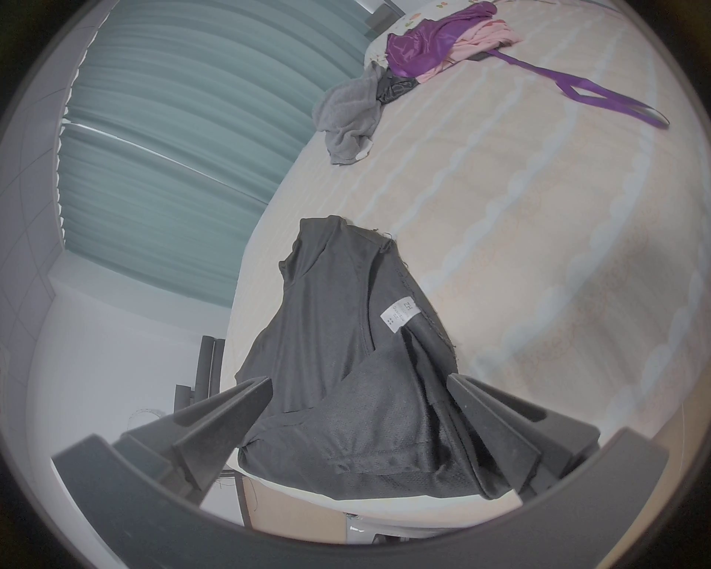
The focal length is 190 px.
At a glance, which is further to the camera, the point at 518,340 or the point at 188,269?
the point at 188,269

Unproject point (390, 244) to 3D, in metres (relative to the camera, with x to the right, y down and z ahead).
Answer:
(0.037, -0.041, 0.196)

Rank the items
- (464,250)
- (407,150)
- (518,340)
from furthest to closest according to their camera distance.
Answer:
(407,150) > (464,250) > (518,340)

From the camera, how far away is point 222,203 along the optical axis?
1.404m

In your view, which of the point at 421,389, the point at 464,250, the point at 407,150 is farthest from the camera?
the point at 407,150

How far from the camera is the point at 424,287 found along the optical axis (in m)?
0.158

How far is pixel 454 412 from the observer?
0.100 metres

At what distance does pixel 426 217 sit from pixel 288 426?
31.8cm

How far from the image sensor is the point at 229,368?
2.223 ft

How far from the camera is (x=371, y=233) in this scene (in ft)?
0.705

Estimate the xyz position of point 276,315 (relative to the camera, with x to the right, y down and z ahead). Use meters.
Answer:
(-0.160, 0.065, 0.372)

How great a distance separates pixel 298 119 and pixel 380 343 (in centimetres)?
162.5

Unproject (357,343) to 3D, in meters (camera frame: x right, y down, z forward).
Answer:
(0.002, 0.060, 0.189)

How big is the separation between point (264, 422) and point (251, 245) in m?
1.142

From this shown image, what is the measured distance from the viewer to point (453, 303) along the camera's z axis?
0.444ft

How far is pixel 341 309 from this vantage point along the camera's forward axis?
0.224 m

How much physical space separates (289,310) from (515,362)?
0.321 m

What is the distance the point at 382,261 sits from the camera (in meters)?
0.195

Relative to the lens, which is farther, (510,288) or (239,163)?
(239,163)

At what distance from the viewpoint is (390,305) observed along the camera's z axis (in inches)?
6.80

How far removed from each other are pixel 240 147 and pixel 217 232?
844 millimetres

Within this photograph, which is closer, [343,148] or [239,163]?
[343,148]

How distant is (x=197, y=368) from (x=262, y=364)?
6.966 feet
